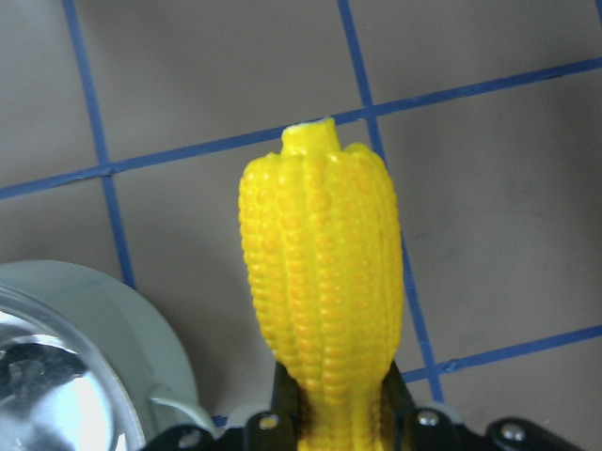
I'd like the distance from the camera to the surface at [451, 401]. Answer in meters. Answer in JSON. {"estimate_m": 0.385}
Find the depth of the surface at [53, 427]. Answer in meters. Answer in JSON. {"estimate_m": 0.328}
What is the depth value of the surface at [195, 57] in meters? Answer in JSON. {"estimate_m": 0.388}
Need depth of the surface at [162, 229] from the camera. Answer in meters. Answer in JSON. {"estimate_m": 0.384}
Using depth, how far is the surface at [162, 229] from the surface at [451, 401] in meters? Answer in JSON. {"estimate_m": 0.297}
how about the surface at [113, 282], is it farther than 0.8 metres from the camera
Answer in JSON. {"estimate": false}
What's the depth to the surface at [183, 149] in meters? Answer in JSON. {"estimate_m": 0.386}
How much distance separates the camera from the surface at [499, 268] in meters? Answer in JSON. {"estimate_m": 0.389}
